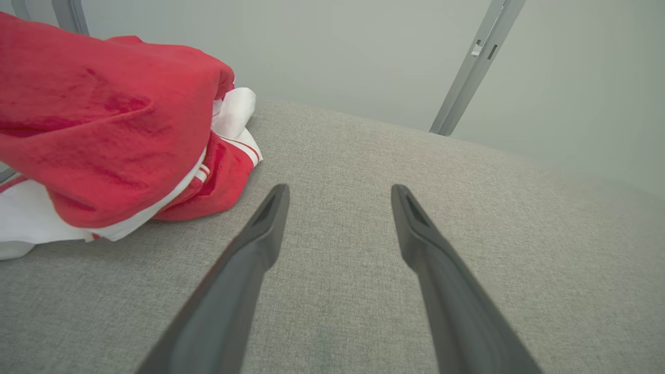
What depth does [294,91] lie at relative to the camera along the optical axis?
69.3 cm

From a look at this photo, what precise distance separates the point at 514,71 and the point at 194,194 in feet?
2.572

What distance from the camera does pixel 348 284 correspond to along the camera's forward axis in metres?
0.190

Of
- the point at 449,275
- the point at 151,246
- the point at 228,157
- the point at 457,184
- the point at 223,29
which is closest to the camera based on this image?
the point at 449,275

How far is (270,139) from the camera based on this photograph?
0.312 metres

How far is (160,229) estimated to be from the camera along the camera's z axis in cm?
19.2

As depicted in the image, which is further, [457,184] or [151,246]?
[457,184]

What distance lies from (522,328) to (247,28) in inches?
28.74

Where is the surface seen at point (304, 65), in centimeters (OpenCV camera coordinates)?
(-7.6, -29.4, 65.2)

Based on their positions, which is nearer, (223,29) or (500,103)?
(223,29)

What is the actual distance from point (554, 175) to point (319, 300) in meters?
0.452

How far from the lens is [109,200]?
13.2 centimetres

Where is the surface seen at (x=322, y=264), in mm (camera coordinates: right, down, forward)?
(-9, 67, 198)

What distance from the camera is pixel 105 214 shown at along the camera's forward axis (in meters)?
0.130

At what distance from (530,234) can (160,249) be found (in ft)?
1.153

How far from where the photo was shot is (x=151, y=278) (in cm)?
16.6

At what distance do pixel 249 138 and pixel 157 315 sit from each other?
0.186 m

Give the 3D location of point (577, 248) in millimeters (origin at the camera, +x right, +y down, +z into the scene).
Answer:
(268, 77, 269)

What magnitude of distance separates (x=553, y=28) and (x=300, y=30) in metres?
0.601

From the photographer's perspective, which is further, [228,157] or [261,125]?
[261,125]

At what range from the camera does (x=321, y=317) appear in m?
0.170

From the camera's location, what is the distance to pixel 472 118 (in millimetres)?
726

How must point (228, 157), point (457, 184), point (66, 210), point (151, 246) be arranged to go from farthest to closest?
point (457, 184) → point (228, 157) → point (151, 246) → point (66, 210)
